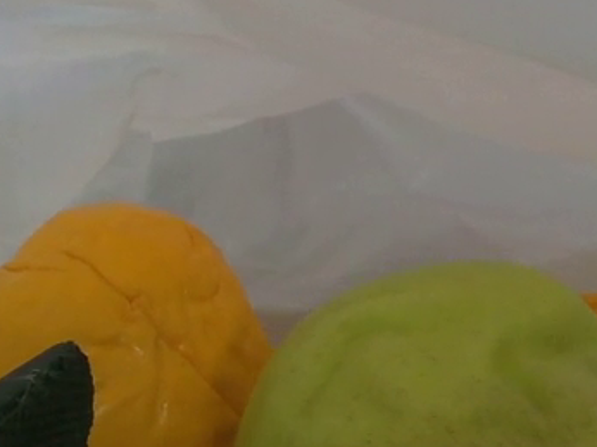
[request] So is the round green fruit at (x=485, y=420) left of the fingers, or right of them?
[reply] Right
